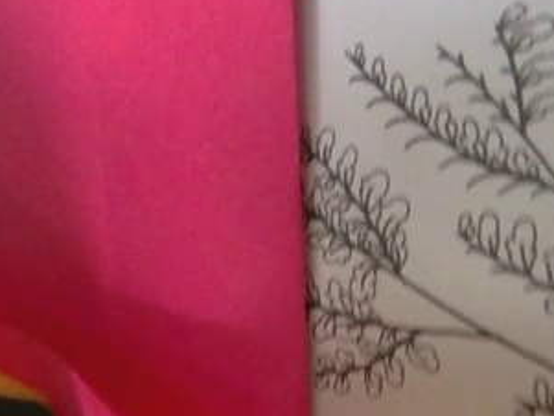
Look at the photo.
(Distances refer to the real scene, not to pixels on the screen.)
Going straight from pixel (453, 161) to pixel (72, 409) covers 3 in.
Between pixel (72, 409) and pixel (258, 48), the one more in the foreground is pixel (258, 48).
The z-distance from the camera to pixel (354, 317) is 4 in.
